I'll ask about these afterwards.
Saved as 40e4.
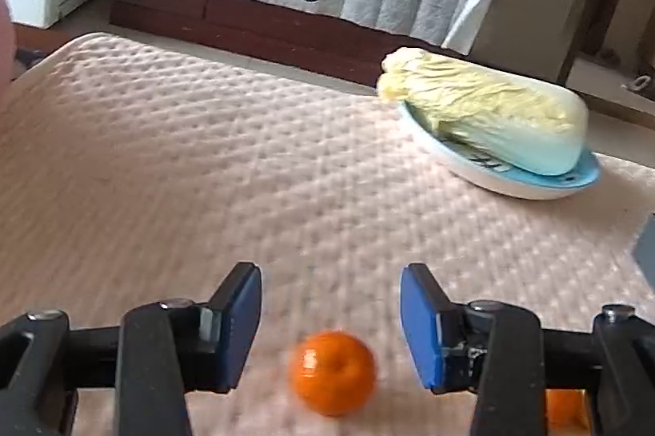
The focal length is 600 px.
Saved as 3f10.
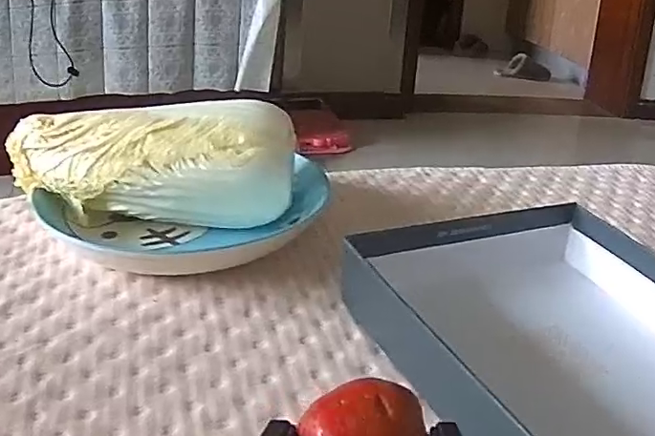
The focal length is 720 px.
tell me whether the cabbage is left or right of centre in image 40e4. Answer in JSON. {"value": "right"}
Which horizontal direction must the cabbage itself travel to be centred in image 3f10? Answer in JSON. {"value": "right"}
